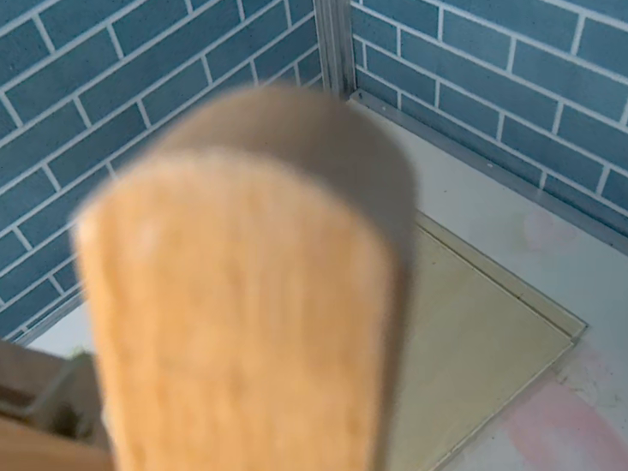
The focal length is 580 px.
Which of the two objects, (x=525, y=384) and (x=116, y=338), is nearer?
(x=116, y=338)

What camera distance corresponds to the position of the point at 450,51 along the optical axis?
0.707 metres

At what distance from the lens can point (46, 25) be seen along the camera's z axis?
1.818ft

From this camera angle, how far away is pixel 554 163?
67.5 centimetres

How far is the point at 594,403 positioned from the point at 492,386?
0.272 ft

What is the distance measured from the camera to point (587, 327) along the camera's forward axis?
0.569 meters

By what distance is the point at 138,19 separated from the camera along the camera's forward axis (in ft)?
2.012

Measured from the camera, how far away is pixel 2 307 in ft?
2.119

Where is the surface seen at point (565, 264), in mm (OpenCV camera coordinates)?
(250, 33, 622)

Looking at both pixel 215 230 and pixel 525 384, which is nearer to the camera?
pixel 215 230

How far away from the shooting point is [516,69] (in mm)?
651

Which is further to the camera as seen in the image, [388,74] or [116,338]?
[388,74]

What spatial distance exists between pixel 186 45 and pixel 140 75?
0.060m

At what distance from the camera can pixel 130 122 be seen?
0.657 m

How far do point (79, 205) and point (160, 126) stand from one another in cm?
12.8

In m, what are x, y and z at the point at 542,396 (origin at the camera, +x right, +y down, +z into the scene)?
(0.201, 0.137, 0.527)

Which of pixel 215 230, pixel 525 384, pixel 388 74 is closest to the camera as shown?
pixel 215 230

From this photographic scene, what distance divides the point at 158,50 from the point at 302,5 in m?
0.195

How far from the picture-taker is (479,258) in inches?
25.11

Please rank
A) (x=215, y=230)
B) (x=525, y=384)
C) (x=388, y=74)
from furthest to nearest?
1. (x=388, y=74)
2. (x=525, y=384)
3. (x=215, y=230)

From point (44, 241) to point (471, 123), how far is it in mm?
516

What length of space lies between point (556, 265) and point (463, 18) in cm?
25.9

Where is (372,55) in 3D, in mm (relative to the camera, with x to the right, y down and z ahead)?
(69, -208, 805)
